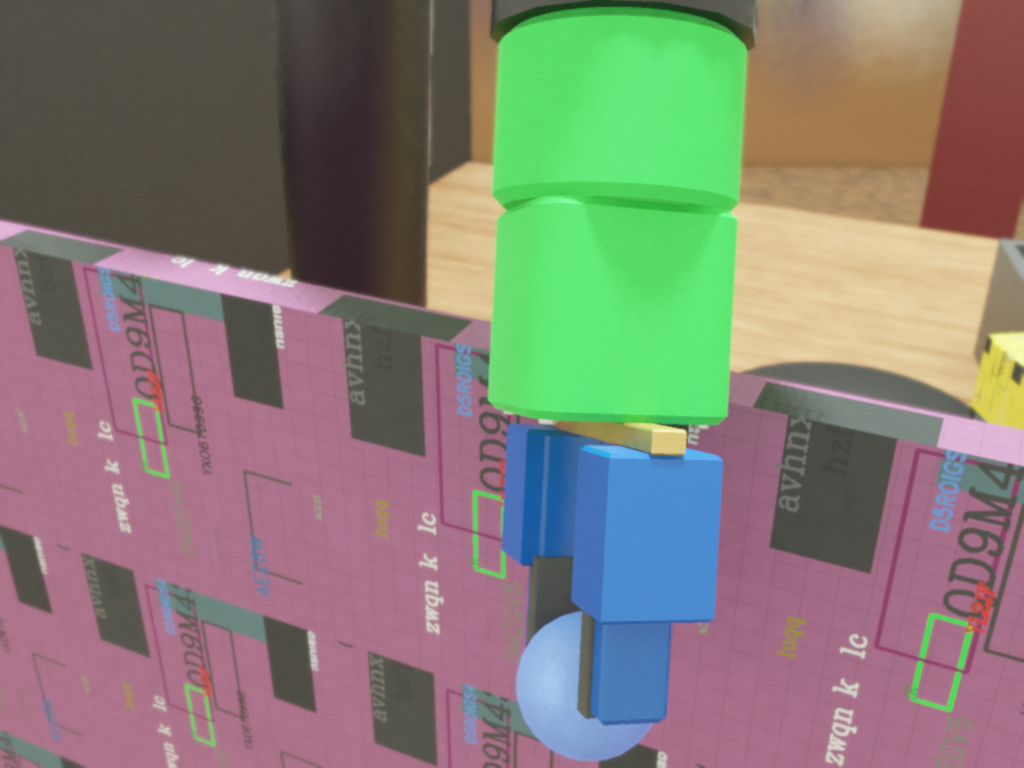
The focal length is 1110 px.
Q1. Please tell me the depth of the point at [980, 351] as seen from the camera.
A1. approximately 106.6 cm

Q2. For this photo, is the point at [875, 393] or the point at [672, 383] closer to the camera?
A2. the point at [672, 383]

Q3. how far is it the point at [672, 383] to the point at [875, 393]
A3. approximately 77.7 cm

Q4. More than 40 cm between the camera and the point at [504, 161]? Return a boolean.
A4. false

